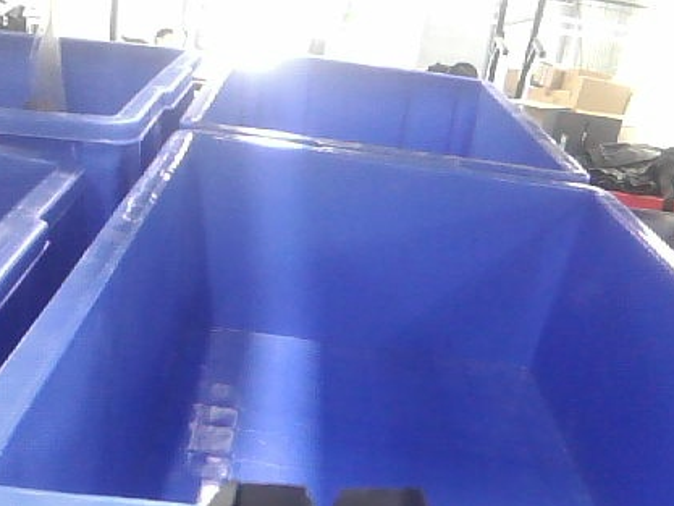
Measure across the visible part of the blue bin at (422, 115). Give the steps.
Actual span ≈ 34.5 cm
Opposite edges: (206, 85), (544, 132)
Span in the image = sqrt((544 - 206)^2 + (132 - 85)^2) = 341 px
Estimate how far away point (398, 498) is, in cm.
11.7
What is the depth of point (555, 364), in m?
0.655
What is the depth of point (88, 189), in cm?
54.6
